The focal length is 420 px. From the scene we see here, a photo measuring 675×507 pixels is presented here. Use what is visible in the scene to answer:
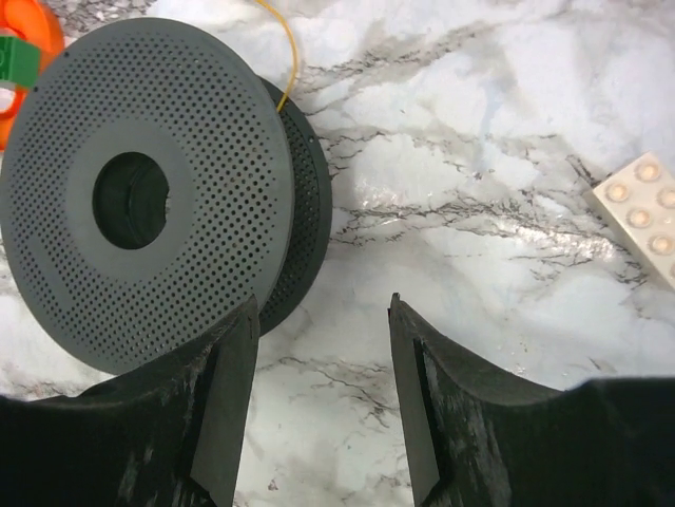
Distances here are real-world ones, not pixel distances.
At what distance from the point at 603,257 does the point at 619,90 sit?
8.9 cm

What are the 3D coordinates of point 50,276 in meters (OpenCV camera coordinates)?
(-0.175, 0.012, 0.246)

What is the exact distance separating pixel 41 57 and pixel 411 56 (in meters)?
0.276

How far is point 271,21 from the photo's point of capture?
27.4cm

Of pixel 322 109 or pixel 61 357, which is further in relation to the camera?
pixel 61 357

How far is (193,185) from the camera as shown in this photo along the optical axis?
0.712 feet

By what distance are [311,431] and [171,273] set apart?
0.455ft

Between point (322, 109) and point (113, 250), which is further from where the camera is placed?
point (322, 109)

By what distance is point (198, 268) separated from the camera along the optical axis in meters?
0.217

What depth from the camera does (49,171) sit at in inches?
9.62

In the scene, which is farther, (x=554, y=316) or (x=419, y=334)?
(x=554, y=316)

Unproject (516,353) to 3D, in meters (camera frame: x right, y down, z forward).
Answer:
(0.101, 0.056, 0.236)

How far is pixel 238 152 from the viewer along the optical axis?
0.209m

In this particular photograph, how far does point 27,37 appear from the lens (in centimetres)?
31.8

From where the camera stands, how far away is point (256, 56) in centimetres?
27.8

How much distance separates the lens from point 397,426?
0.257 meters

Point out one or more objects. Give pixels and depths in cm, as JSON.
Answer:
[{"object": "white brick", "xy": [643, 211], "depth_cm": 19.8}, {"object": "grey perforated spool", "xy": [148, 190], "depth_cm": 27.7}]

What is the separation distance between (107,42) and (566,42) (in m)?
0.256
